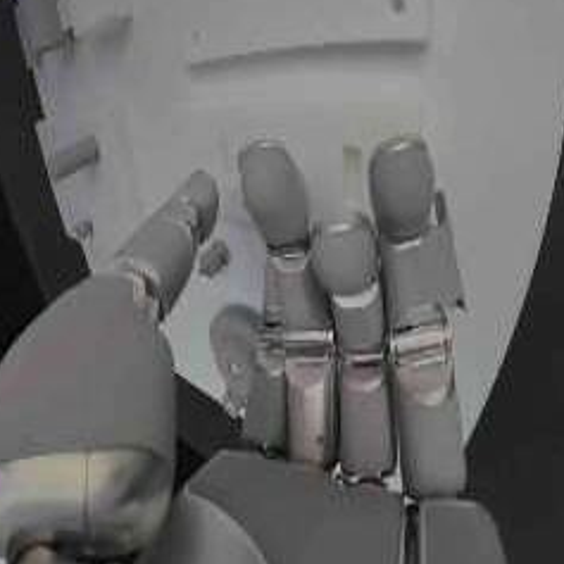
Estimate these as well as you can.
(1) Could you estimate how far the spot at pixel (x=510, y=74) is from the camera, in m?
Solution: The spot at pixel (x=510, y=74) sits about 0.093 m away.
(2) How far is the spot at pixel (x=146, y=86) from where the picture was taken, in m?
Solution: Estimated at 0.163 m.
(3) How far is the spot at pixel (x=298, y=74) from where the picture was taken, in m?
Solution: Its depth is about 0.126 m.
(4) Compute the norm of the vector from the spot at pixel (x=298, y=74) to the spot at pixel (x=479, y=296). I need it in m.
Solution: Roughly 0.109 m in a straight line.
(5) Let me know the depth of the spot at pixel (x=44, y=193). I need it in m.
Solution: About 0.308 m from the camera.
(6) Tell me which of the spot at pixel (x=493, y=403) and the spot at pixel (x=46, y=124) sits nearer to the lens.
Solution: Should be the spot at pixel (x=493, y=403).
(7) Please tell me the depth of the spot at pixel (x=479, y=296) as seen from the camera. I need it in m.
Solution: 0.130 m.
